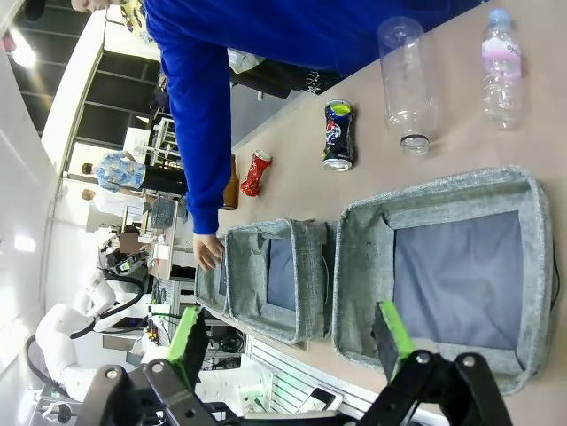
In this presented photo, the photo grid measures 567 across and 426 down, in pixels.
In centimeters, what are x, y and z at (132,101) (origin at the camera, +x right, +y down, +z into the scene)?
(-317.9, -245.4, 588.3)

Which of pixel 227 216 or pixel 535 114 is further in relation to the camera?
pixel 227 216

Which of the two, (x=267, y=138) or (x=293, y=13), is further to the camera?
(x=267, y=138)

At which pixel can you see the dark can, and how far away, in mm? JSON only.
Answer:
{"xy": [338, 134], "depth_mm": 565}

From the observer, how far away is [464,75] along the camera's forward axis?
0.384 m

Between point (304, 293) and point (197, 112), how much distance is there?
426 millimetres

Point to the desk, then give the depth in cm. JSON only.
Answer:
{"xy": [372, 177], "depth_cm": 53.3}

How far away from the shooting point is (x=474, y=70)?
370mm

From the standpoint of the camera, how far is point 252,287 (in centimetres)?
78.4

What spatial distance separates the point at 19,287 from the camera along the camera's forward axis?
3.200 m

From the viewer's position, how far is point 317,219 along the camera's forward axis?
65.5 centimetres

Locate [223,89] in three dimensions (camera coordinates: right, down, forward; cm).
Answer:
(-13.0, -28.0, 64.5)

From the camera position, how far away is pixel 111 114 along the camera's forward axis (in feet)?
18.480

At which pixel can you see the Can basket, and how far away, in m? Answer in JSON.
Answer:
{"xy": [443, 193], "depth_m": 0.352}

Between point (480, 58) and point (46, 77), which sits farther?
point (46, 77)

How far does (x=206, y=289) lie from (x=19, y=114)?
3.311m

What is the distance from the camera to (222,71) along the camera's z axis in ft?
2.043

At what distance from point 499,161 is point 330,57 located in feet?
1.290

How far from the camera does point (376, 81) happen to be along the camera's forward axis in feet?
1.810

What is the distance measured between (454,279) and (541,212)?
168 millimetres
